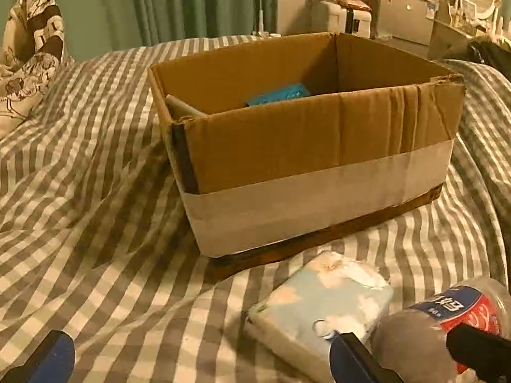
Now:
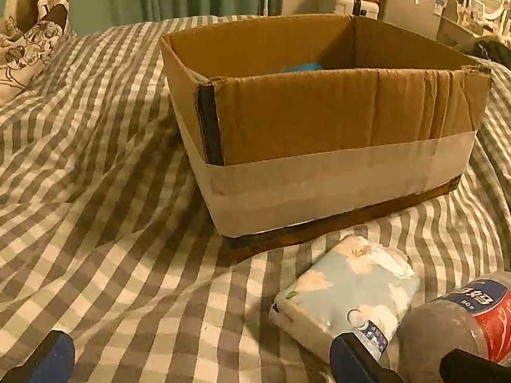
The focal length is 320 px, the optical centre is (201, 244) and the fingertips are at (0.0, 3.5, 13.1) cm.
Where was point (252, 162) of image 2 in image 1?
[224, 190]
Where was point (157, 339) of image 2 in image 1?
[143, 349]
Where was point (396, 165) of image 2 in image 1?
[359, 184]
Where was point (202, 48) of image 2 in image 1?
[191, 76]
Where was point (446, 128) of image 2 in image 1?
[418, 141]
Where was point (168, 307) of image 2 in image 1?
[156, 322]
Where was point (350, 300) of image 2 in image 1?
[317, 312]
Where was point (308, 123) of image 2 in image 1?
[274, 151]
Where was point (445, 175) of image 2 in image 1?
[422, 186]
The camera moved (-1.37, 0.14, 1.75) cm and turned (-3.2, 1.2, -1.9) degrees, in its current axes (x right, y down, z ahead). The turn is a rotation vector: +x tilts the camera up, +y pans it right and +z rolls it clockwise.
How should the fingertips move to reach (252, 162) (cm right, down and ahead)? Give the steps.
Match in image 1: (224, 190)
Lens distortion: small
Corrected for the turn = (224, 190) rotated by (3.2, -1.2, 1.9) degrees = (220, 172)
Shift in x = 220 - 252 = -32 px
Pixels from centre = 220 - 201 = 19 px
Depth = (focal length * move right - pixels from centre * move ahead) / shift = (320 * (-1.37) - 19 * 1.75) / (-32) = (-438.4 - 33.25) / (-32) = -471.65 / (-32) = 14.7 cm
Right of the camera = (x - centre x) * depth / focal length = (252 - 201) * 14.7 / 320 = 2.3 cm
Down from the camera = (y - centre y) * depth / focal length = (162 - 244) * 14.7 / 320 = -3.8 cm
Offset = (right, down, depth) - fingertips = (2.3, -3.8, 14.7) - (0.0, 3.5, 13.1) = (2.3, -7.3, 1.6) cm
Would closing now pinch that exact spot? no
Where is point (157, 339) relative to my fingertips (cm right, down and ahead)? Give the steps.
Match in image 1: (143, 349)
Lens distortion: too large to triangulate
Depth by eye ~ 12.6 cm
Right of the camera ~ -1.8 cm
Down from the camera ~ 3.9 cm
Offset = (right, down, depth) - fingertips = (-1.8, 3.9, 12.6) - (0.0, 3.5, 13.1) = (-1.8, 0.4, -0.5) cm
Would closing now pinch that exact spot? yes
